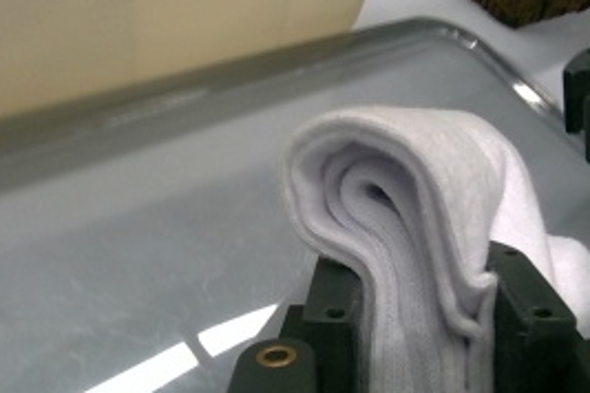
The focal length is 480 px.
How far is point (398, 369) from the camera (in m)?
0.086
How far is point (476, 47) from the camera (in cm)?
24.1
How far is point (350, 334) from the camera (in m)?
0.076
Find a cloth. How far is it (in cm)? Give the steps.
Location: (409, 184)
Endpoints: (400, 108), (492, 385)
Apparent size = sqrt((492 - 400)**2 + (385 - 108)**2) = 292 px
Actual size ~ 5.3 cm
Depth = focal length * actual size / apparent size = 480 * 5.3 / 292 = 8.7 cm
